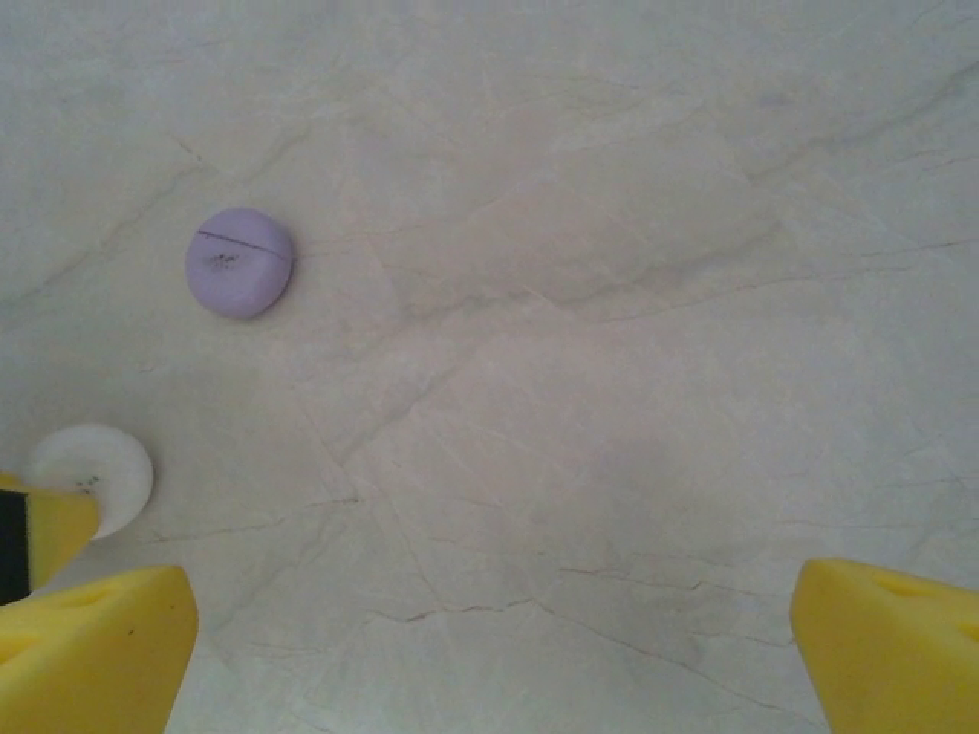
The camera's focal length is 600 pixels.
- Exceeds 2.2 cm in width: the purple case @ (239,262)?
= Yes.
